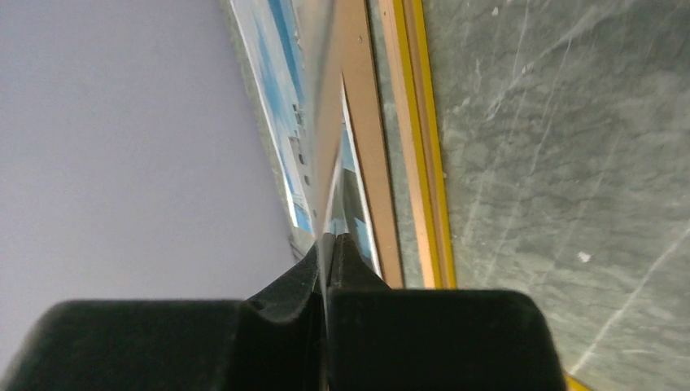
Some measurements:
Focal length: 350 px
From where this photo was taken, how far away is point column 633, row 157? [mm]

Maybe 160 mm.

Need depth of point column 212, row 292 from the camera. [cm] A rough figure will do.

Depth: 75 cm.

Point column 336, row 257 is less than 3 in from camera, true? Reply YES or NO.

NO

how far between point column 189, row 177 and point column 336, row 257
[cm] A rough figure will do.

My estimate is 65 cm.

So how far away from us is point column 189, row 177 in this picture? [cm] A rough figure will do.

It's about 68 cm away.

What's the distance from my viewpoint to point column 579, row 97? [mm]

Approximately 170 mm.

